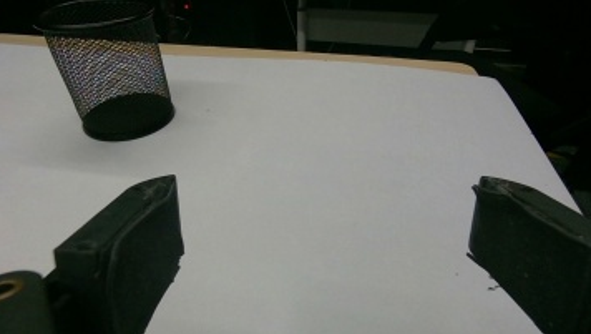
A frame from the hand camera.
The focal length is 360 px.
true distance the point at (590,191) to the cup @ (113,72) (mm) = 1317
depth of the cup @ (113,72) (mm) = 280
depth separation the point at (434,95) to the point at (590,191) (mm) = 707
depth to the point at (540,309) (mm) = 76
